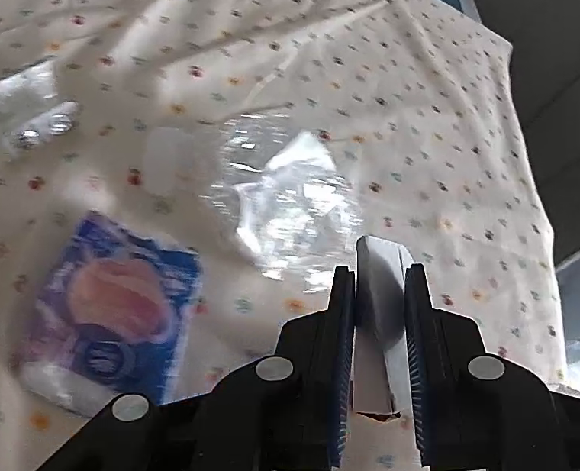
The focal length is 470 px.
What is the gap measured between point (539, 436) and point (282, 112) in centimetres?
25.2

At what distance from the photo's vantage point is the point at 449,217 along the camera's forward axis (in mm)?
292

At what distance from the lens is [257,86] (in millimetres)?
287

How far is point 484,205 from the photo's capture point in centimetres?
31.3

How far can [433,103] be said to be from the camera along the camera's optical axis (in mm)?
363

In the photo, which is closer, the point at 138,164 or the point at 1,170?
the point at 1,170

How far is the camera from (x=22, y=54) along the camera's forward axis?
220mm

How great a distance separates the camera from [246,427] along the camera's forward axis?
0.069m

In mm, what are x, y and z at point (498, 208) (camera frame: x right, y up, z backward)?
(152, 18, -320)

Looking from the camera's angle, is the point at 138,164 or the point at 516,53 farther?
the point at 516,53

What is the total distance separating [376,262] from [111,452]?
7.9 centimetres

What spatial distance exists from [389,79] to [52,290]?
0.299 metres

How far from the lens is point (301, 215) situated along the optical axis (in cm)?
21.8

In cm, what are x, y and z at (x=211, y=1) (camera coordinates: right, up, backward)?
(-6.4, 16.8, -31.4)

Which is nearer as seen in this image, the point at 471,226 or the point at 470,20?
the point at 471,226

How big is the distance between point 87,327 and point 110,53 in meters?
0.164

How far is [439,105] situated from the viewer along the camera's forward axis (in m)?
0.366

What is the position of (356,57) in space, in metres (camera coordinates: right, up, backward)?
(0.051, 0.142, -0.354)

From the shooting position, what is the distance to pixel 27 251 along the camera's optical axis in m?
0.176

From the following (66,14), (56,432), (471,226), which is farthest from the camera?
(471,226)

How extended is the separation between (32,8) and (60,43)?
0.044 meters

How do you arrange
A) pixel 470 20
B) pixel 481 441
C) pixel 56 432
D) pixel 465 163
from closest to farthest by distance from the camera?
1. pixel 481 441
2. pixel 56 432
3. pixel 465 163
4. pixel 470 20

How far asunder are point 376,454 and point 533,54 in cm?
70.3
